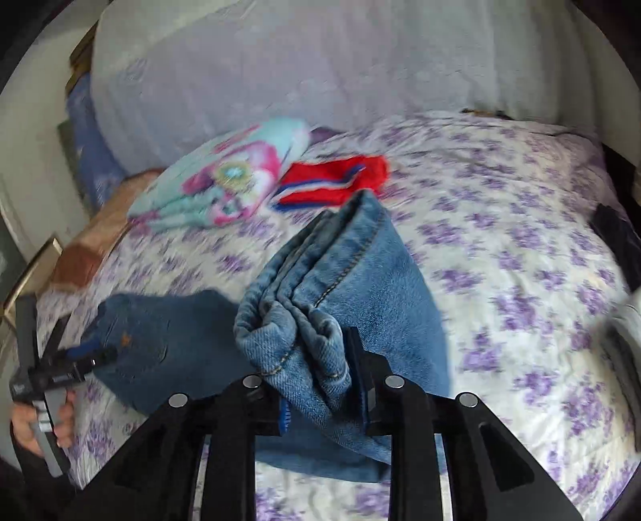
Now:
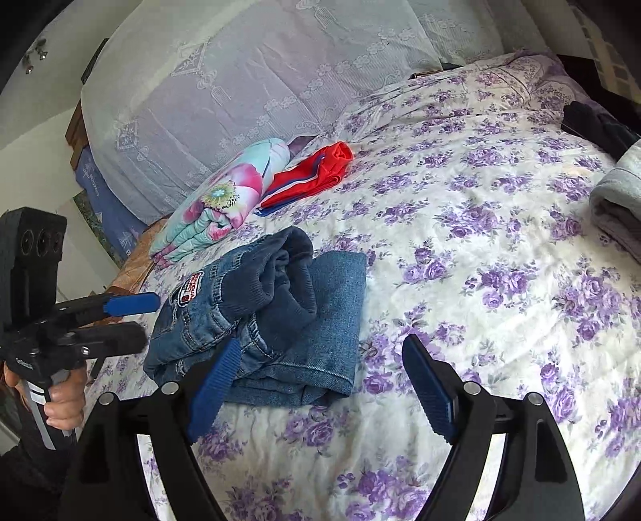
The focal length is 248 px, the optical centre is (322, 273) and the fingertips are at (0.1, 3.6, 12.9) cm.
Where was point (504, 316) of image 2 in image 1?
[534, 413]
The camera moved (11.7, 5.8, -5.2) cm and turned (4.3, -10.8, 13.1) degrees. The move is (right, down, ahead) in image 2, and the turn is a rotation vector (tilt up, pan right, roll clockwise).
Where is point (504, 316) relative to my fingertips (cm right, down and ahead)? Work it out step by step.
In image 1: (534, 413)
Lens distortion: too large to triangulate
Estimated depth: about 13.7 cm
Right of the camera: about 12.8 cm
Down from the camera: about 3.0 cm
From the fingertips = (right, down, depth) - fingertips = (12.8, 3.0, 13.7) - (0.1, 3.6, 12.9) = (12.7, -0.6, 0.8) cm
Would the fingertips close on that exact spot? no
